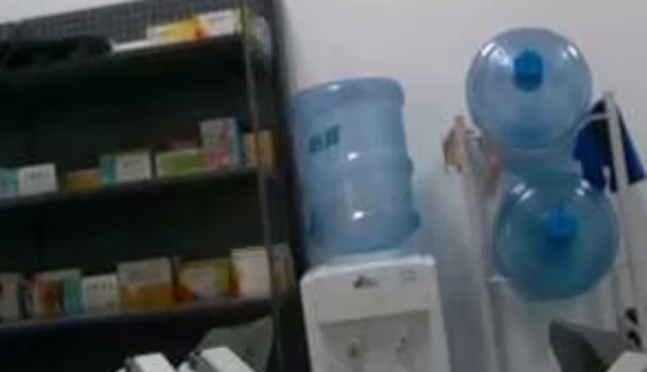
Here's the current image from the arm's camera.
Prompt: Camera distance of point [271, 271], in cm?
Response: That's 172.1 centimetres.

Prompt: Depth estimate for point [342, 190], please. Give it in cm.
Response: 166.6 centimetres.

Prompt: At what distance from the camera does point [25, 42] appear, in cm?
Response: 185.4 centimetres or so.

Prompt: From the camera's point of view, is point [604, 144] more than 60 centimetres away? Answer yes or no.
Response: yes

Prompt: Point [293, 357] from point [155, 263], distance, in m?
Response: Approximately 0.442 metres.

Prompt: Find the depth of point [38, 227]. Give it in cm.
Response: Roughly 211.3 centimetres from the viewpoint.

